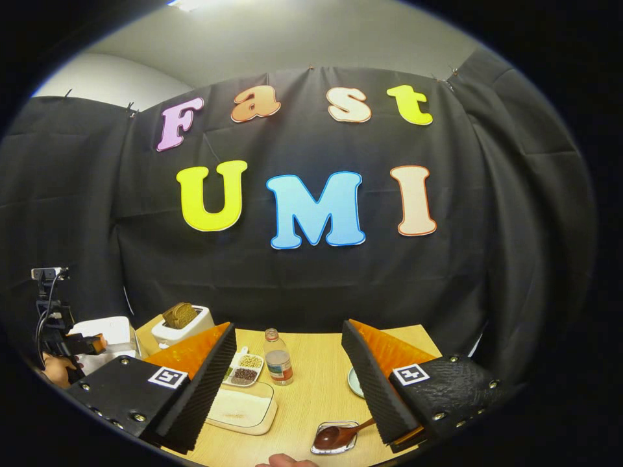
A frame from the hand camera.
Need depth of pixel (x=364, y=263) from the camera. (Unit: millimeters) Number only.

731

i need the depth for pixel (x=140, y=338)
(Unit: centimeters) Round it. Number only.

48

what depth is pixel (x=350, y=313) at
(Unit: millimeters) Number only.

739

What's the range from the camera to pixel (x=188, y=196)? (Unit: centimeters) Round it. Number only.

74

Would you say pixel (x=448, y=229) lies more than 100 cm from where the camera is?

No.

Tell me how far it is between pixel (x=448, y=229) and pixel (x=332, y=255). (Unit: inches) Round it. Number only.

19

